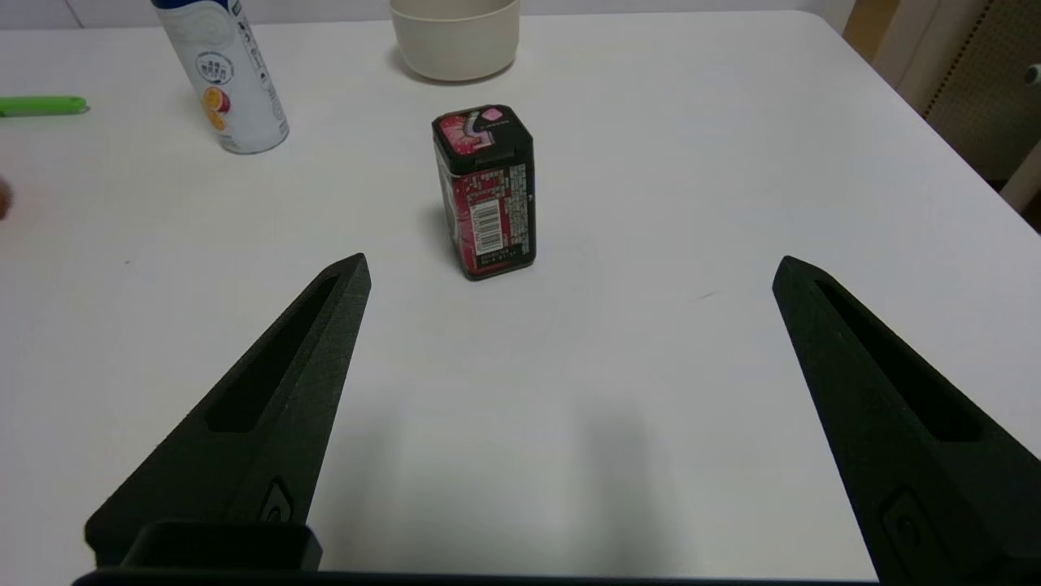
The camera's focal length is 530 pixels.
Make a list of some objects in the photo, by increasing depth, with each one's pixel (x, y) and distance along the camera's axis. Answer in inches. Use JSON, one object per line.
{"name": "black and red box", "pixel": [485, 155], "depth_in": 9.5}
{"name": "white can", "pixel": [214, 41], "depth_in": 13.2}
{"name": "white bowl", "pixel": [441, 40], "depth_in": 16.8}
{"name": "green pen", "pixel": [41, 107], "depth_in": 17.1}

